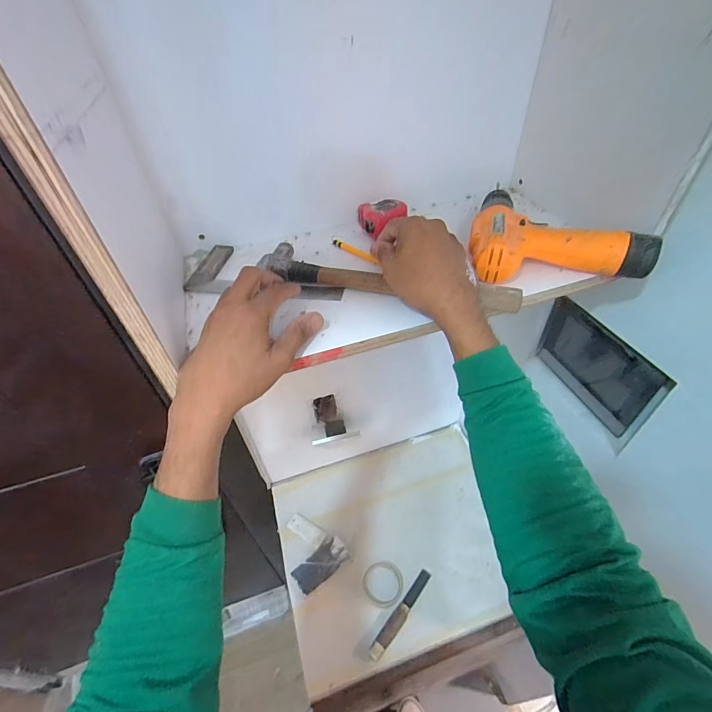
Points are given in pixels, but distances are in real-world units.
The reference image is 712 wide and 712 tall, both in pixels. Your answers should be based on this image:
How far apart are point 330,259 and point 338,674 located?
2.723 feet

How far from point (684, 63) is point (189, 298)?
0.586 meters

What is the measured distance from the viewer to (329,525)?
3.157 feet

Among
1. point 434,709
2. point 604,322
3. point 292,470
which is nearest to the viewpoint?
point 604,322

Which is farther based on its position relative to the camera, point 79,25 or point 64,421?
point 64,421

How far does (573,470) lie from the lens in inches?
12.46

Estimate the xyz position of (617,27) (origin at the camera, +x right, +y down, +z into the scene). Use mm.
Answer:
(302, -380, 437)

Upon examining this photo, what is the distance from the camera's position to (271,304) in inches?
14.68

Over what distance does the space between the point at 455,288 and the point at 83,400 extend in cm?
69.0

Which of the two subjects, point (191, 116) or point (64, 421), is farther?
point (64, 421)

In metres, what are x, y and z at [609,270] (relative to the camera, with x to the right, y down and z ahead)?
(0.295, -0.100, 0.441)

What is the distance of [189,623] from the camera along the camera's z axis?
0.312 meters

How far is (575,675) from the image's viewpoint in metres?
0.253

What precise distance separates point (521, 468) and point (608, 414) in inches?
15.95

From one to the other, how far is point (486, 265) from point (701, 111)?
236 mm

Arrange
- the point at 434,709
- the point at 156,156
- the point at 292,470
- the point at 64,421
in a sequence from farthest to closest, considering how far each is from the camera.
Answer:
the point at 434,709
the point at 292,470
the point at 64,421
the point at 156,156

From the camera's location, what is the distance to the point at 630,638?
0.802ft

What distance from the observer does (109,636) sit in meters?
0.299

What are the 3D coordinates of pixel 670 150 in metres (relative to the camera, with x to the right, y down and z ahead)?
(0.330, -0.216, 0.397)

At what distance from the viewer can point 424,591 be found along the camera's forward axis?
88.0cm

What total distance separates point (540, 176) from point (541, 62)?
5.82 inches

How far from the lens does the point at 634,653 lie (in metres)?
0.239

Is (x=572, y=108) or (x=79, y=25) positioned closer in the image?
(x=79, y=25)
